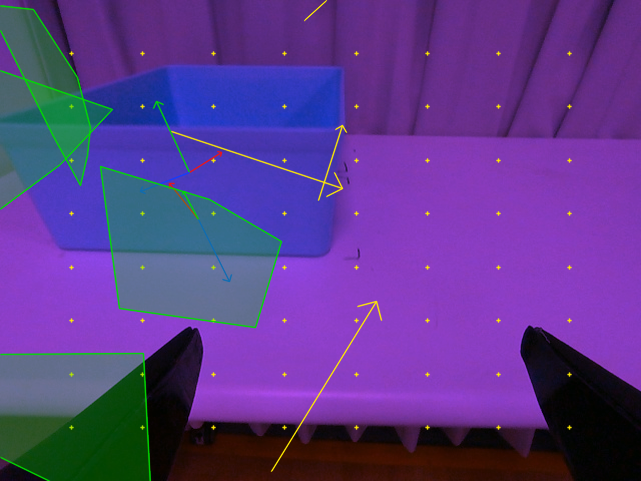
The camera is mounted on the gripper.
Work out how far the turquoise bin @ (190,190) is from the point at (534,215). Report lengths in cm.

Approximately 36.5 centimeters.

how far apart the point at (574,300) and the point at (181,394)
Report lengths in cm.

Approximately 33.0 centimeters.

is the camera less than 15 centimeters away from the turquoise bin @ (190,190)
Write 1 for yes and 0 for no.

0

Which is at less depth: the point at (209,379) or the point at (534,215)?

The point at (209,379).

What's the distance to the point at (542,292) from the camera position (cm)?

Approximately 32.7 centimeters.

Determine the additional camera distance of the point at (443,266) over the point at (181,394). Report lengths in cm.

Approximately 26.4 centimeters.

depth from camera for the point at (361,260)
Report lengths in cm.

Approximately 35.7 centimeters.

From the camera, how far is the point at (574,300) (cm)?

Approximately 32.0 centimeters.

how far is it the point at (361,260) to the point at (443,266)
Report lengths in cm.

Approximately 7.2 centimeters.

